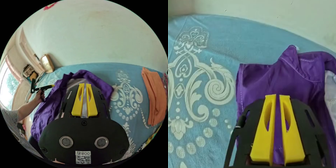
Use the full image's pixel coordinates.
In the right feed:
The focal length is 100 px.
Input: What's the range from the camera to the spot at pixel column 235, row 52, in centimeters?
Output: 36.2
Input: Could you check if the purple vest seen at column 265, row 79 is closer to the camera than 10 centimetres?
Output: no
Input: Using depth, how far is the spot at pixel column 235, row 52 from the purple vest seen at column 265, row 79, in centimeters?
Output: 16.9
Input: The spot at pixel column 252, row 42 is less than 60 centimetres from camera, true?
Output: yes
Input: i need the depth for the spot at pixel column 282, row 29
Use centimeters.
Output: 58.8
Input: the depth at the spot at pixel column 294, row 51, in centimeters?
Output: 34.9
Input: Is the spot at pixel column 267, row 76 at a shallower depth than the spot at pixel column 328, row 28?
Output: yes
